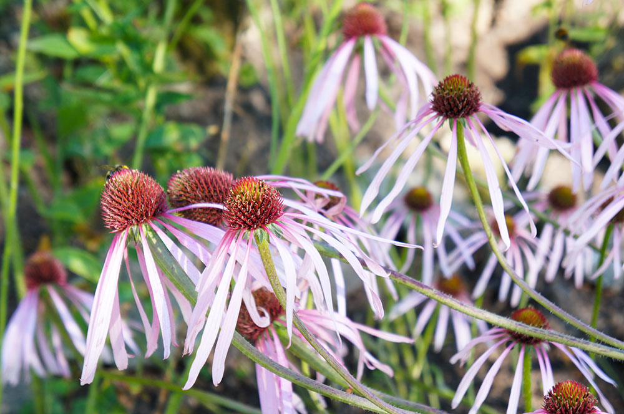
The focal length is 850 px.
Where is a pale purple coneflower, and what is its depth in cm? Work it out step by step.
Location: (285, 242)
Edges: (184, 386), (322, 190)
Span in pixels = √((322 - 184)² + (386 - 190)²) = 240 px
Physical span ≈ 9.2 cm
Depth = focal length · physical span / span in pixels = 850 · 9.2 / 240 = 32.6 cm
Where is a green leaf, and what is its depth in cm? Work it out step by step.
Location: (53, 46)
Edges: (28, 40), (79, 53)
Span in pixels = √((79 - 28)² + (53 - 40)²) = 53 px
Physical span ≈ 3.6 cm
Depth = focal length · physical span / span in pixels = 850 · 3.6 / 53 = 57.7 cm
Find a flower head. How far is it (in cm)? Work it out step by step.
Location: (199, 192)
Edges: (166, 189), (227, 195)
Span in pixels = √((227 - 166)² + (195 - 189)²) = 61 px
Physical span ≈ 2.7 cm
Depth = focal length · physical span / span in pixels = 850 · 2.7 / 61 = 37.6 cm
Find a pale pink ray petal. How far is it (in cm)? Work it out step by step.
Location: (102, 307)
Edges: (85, 383), (120, 232)
Span in pixels = √((120 - 85)² + (383 - 232)²) = 155 px
Physical span ≈ 6.0 cm
Depth = focal length · physical span / span in pixels = 850 · 6.0 / 155 = 32.9 cm
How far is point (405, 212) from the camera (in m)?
0.62
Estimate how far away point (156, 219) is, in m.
0.35
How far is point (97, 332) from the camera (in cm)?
32.1
